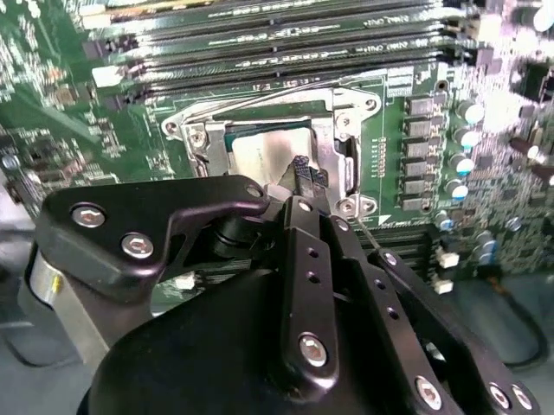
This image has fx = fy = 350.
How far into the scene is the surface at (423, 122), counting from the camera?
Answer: Roughly 6.1 inches.
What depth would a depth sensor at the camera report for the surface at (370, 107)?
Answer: Roughly 6.3 inches.
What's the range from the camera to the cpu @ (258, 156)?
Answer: Roughly 6.4 inches.
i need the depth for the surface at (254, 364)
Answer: Roughly 2.5 inches.
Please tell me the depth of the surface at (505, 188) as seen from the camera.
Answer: Roughly 7.1 inches.
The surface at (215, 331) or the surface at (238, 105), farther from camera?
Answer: The surface at (238, 105).
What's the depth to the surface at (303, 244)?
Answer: Roughly 3.7 inches.
